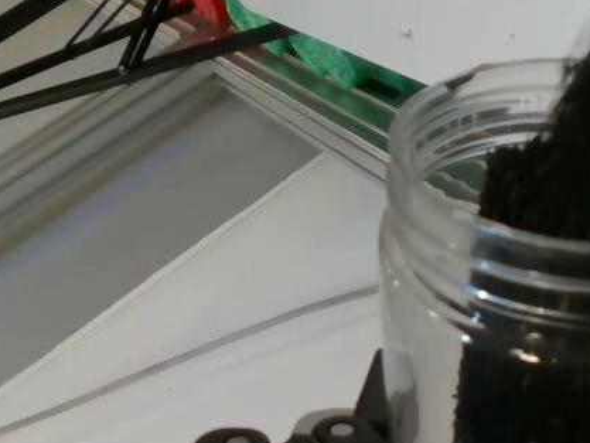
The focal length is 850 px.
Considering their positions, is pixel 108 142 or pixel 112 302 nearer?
pixel 112 302

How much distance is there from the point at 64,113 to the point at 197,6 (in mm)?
217

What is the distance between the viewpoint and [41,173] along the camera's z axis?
1076 mm

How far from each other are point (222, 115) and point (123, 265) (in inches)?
10.16

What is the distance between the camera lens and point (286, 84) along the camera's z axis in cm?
95.4

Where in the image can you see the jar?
(569, 323)

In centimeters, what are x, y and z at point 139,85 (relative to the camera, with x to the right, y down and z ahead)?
(-19.7, -17.3, 111.6)

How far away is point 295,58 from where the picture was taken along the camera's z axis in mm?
980

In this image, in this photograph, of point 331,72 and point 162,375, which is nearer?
point 162,375

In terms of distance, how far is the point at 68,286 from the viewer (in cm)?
93.7

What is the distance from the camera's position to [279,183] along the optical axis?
0.931 meters

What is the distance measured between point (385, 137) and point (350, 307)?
0.533ft

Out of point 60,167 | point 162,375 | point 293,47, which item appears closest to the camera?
point 162,375

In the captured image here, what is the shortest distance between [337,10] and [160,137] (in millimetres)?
511

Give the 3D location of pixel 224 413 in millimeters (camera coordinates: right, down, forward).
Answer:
(-59, 161, 719)

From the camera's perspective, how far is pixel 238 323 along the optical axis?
0.794 metres

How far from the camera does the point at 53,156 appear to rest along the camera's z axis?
1078mm

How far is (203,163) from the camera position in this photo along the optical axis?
102.2 cm
